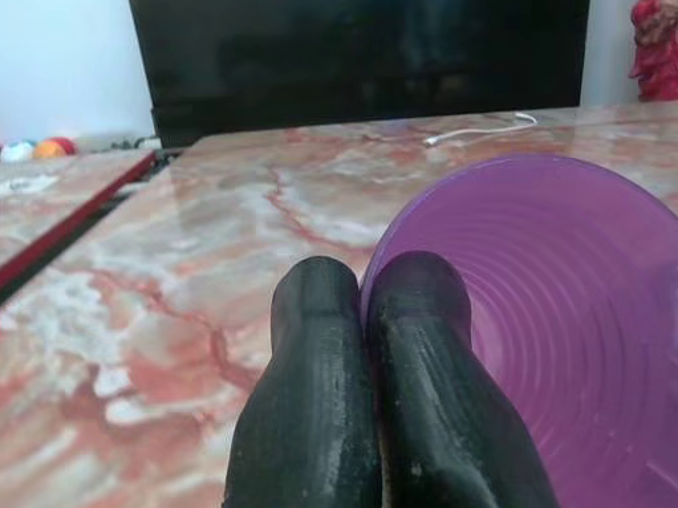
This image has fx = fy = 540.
Operator: depth from camera for the spot at pixel [121, 364]
In m, please.
Robot: 0.340
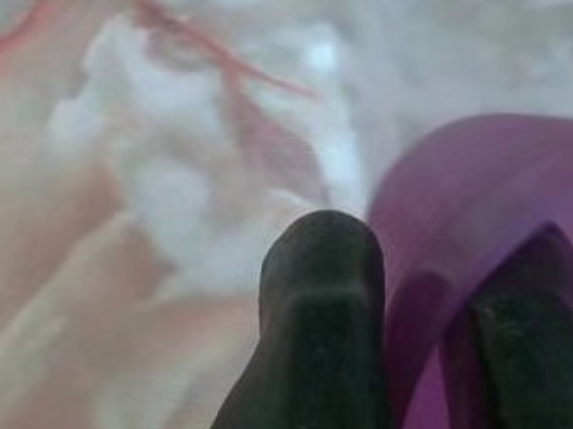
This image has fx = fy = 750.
Operator: depth from camera for the spot at pixel [481, 6]
In m, please.
Robot: 0.217
